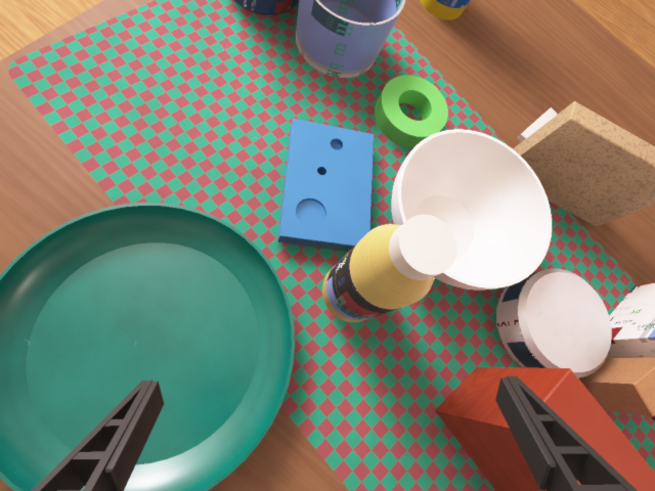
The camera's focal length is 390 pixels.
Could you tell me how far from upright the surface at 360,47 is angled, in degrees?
about 3°
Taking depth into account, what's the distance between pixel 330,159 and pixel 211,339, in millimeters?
about 166 millimeters
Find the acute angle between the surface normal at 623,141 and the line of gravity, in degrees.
about 1°
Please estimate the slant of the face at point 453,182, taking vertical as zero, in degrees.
about 51°
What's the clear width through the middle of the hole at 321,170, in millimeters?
about 8 millimeters
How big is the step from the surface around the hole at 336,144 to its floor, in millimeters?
about 6 millimeters
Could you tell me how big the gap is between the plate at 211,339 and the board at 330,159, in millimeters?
about 22 millimeters
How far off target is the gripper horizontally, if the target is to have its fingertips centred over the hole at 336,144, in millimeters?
about 187 millimeters
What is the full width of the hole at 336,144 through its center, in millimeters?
about 11 millimeters
